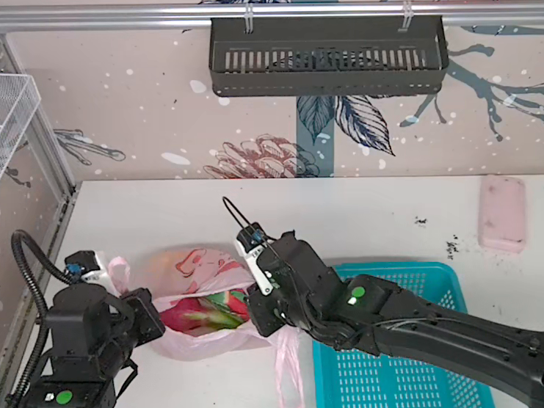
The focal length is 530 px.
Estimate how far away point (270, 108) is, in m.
1.16
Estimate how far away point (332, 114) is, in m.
1.18
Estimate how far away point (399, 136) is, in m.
1.23
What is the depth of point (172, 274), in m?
0.94
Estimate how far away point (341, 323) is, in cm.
59.4
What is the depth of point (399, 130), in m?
1.21
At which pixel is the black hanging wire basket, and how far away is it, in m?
(248, 59), 0.973 m
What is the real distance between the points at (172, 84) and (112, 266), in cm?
54.8
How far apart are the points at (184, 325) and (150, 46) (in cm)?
54.4
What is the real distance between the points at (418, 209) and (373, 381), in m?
0.44
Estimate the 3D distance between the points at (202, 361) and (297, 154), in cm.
55.3
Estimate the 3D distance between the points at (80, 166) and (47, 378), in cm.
78.1
